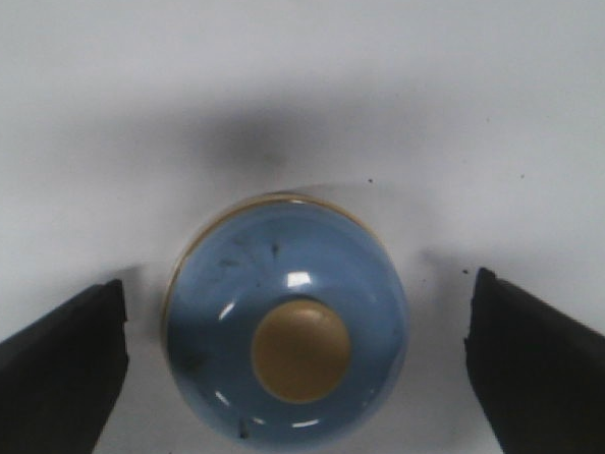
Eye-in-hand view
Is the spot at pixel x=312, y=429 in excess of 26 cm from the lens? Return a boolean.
false
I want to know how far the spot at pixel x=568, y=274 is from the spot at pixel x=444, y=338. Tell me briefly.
approx 4.5 cm
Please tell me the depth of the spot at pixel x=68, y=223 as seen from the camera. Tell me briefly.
Approximately 13.5 cm.
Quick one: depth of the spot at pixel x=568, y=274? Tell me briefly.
Around 15.8 cm.
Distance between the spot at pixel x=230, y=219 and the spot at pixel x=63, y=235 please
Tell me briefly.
~4.9 cm
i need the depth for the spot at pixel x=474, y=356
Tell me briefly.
10.5 cm from the camera.
